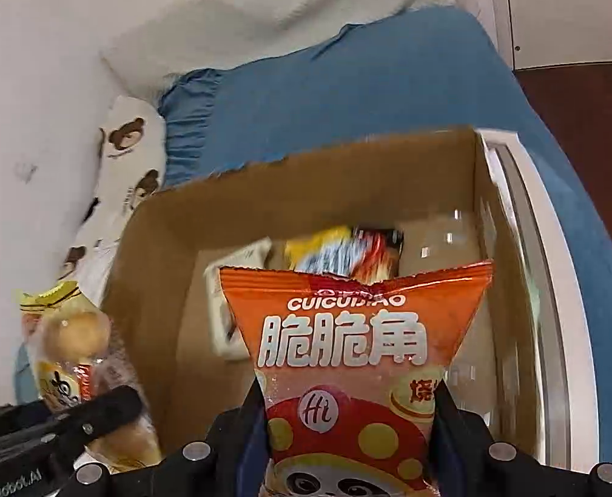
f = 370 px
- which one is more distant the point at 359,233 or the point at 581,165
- the point at 581,165
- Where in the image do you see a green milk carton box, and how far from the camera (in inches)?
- not in view
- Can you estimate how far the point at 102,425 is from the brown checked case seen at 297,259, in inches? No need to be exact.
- not visible
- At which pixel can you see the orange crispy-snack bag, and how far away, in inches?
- 351,345, 4 in
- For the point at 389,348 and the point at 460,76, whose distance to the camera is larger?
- the point at 460,76
